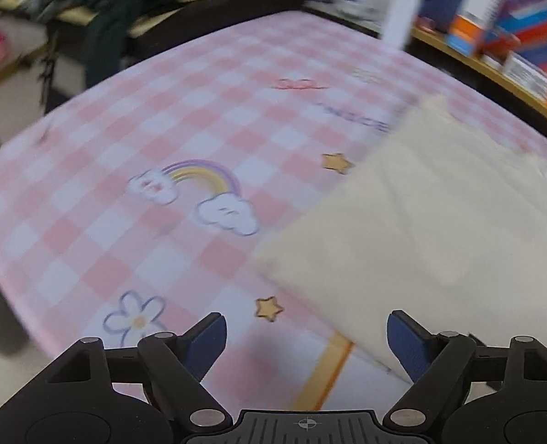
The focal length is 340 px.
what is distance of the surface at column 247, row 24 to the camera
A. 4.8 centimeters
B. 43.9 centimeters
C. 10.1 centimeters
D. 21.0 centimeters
B
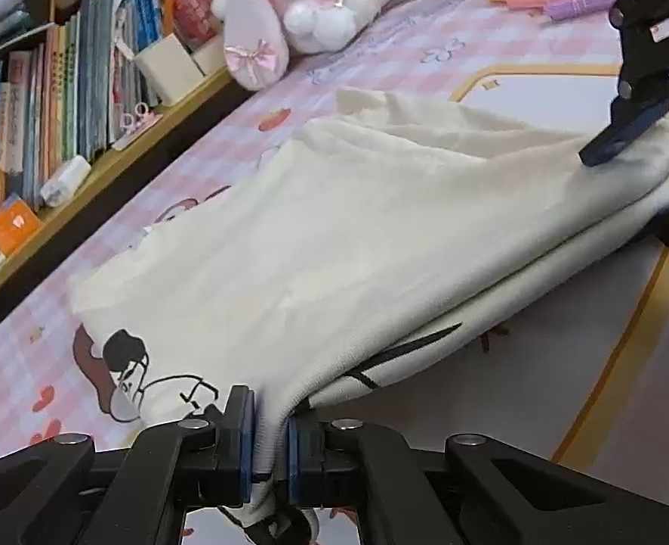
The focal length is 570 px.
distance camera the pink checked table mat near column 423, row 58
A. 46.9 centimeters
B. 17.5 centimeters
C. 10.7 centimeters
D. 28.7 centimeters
A
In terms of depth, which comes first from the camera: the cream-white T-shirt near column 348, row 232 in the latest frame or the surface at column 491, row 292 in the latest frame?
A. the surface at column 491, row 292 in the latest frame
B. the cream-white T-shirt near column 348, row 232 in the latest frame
A
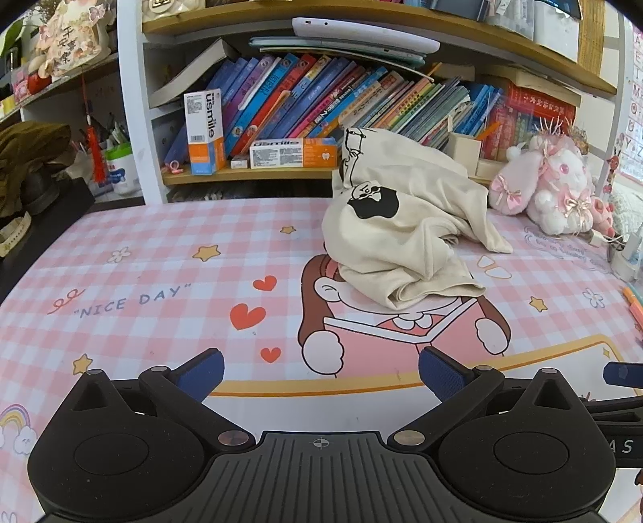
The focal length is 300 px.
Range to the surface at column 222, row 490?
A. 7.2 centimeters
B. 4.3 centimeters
B
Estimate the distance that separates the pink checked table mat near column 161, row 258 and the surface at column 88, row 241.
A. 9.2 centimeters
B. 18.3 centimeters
B
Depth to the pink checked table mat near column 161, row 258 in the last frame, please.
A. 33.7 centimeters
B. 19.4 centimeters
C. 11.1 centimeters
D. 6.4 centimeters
A
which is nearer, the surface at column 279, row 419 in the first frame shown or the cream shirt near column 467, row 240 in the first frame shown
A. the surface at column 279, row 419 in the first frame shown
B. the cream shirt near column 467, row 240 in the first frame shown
A
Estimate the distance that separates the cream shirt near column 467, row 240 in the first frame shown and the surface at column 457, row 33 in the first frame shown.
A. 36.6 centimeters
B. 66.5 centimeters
A
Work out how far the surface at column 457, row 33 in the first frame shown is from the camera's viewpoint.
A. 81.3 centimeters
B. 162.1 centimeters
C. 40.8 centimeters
C
